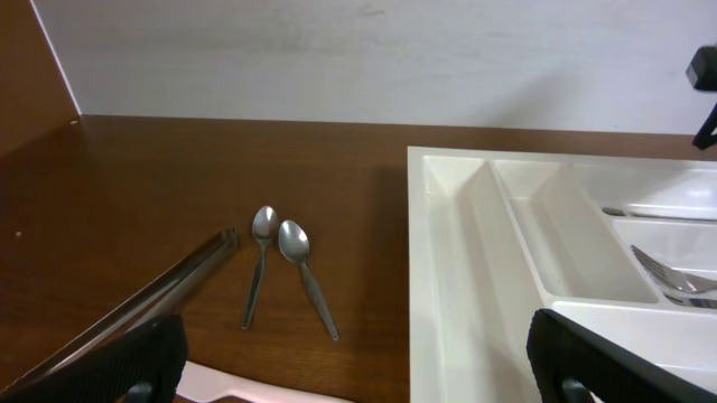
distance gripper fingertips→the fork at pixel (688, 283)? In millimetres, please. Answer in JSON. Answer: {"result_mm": 374}
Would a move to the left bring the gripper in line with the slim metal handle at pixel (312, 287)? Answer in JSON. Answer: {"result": true}
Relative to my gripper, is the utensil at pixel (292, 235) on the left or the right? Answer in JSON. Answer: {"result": "left"}
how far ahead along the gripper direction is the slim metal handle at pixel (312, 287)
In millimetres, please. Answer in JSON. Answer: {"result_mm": 186}
